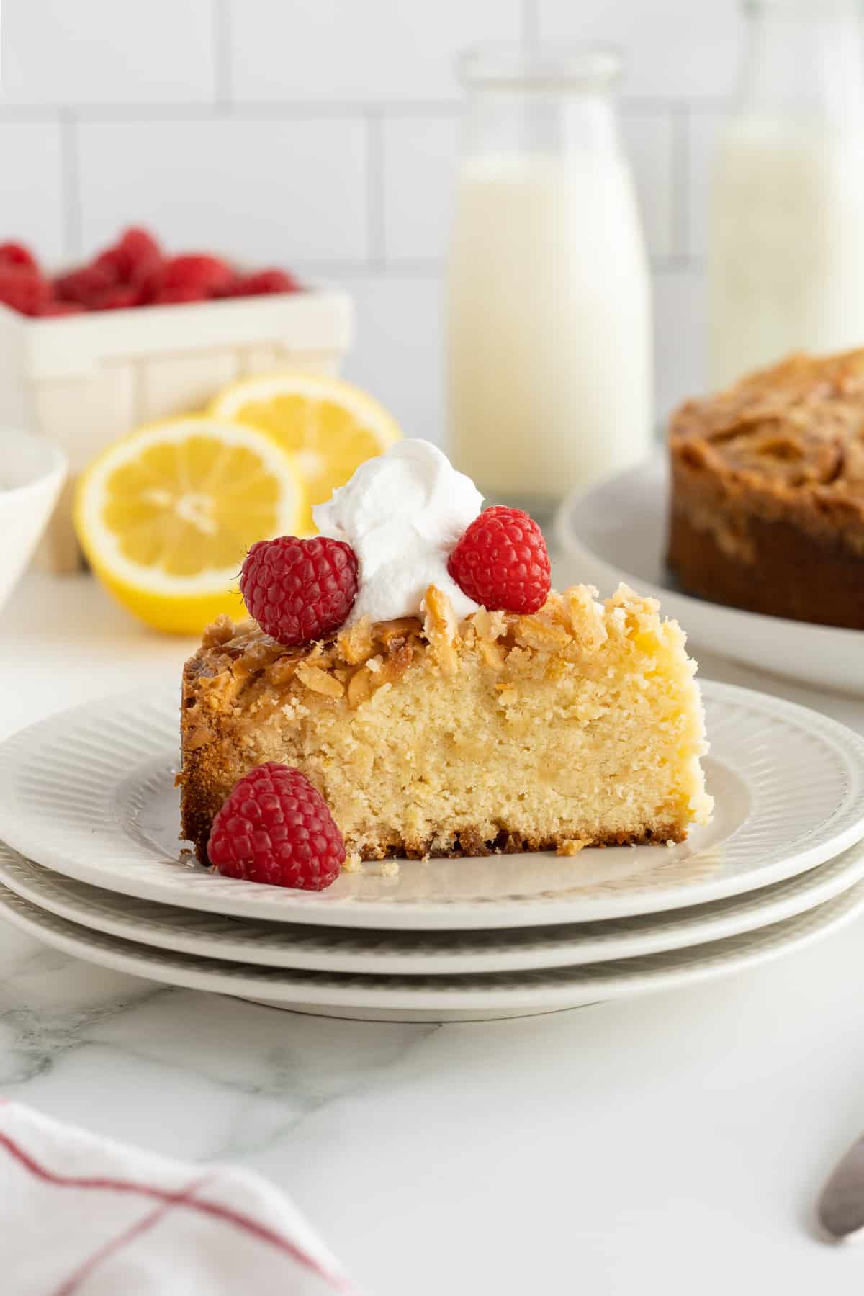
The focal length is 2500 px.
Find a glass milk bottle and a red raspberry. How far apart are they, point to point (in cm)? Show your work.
Glass milk bottle: pixel (544, 280), depth ≈ 76.2 cm
Red raspberry: pixel (276, 831), depth ≈ 42.7 cm
Offset across the image ≈ 15.6 cm
Depth offset = 76.2 − 42.7 = 33.5 cm
Straight-line distance = √(offset across the image² + depth offset²) = √(15.6² + 33.5²) = 37.0 cm
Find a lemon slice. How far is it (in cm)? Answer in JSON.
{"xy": [184, 516], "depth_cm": 65.5}
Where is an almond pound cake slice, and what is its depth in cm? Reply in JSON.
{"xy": [459, 729], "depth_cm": 46.3}
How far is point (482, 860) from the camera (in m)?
0.457
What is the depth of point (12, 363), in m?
0.691
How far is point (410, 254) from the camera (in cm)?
96.6
